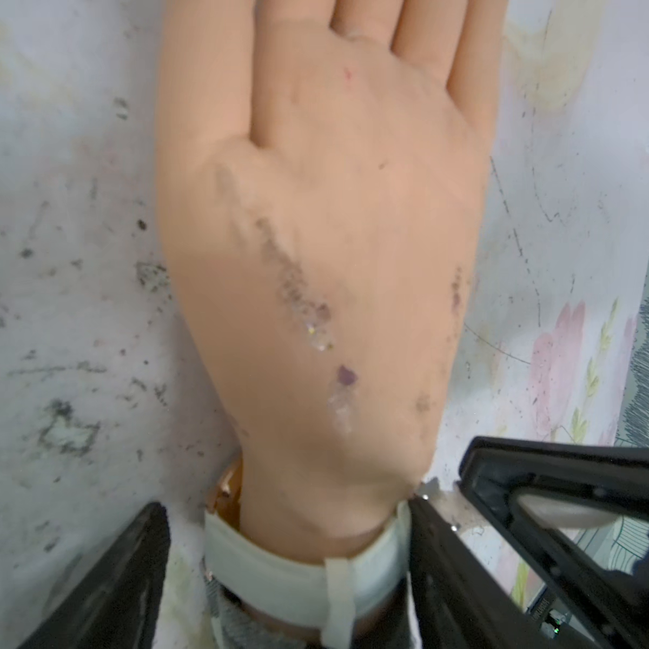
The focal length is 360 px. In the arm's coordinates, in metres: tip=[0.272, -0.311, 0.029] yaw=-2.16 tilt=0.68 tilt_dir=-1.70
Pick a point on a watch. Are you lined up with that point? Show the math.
Watch: at (295, 578)
Going straight down, the gripper lands at: (284, 522)
Error right in the picture ≈ -0.008 m, ignoring height (the point only appears right of the landing spot because of the viewpoint)
Error up in the picture ≈ 0.002 m
Picture right, in the arm's axes = (cos(yaw), sin(yaw)) = (cos(-2.16), sin(-2.16)) = (-0.556, -0.831)
Picture up, in the arm's axes = (-sin(yaw), cos(yaw)) = (0.831, -0.556)
Move = error right · picture right + error up · picture up = -0.008 · (-0.556, -0.831) + 0.002 · (0.831, -0.556) = (0.006, 0.006) m
Target = tip + move = (0.272, -0.311) + (0.006, 0.006) = (0.278, -0.305) m
Distance to move = √(0.006² + 0.006²) = 0.008 m
Lined up (within 0.02 m)? 0.008 < 0.02, so yes
